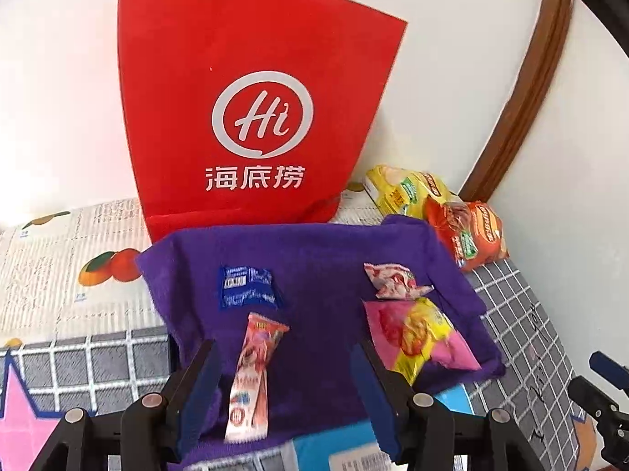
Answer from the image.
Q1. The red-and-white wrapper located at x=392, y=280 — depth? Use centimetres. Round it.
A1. The depth is 29 cm.

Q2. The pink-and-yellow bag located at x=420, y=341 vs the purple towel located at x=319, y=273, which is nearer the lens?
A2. the pink-and-yellow bag

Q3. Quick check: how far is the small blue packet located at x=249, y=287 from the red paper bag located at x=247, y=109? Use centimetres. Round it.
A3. Around 16 cm.

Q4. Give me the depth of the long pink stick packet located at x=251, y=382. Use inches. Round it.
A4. I'd say 7 in.

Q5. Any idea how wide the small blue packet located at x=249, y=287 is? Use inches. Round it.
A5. Approximately 2 in.

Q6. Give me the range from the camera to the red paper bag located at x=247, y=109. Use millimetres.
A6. Estimated at 190 mm.

